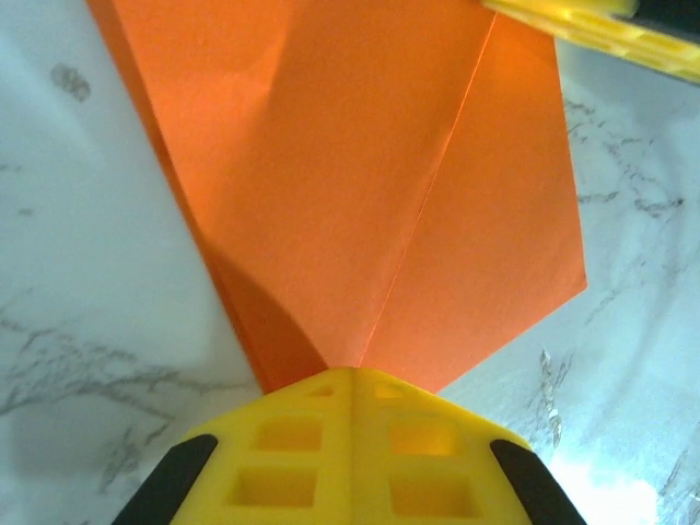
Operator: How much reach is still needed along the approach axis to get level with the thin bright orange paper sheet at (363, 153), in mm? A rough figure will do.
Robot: About 19 mm.
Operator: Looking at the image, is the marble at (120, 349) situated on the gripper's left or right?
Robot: Left, I think.
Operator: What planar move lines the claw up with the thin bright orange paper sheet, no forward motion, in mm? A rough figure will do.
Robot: Roughly 2 mm right and 49 mm up.
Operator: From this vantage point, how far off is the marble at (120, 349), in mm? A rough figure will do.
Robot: 71 mm, roughly.
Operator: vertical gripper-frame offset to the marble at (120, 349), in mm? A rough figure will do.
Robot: That's 25 mm up, gripper frame.
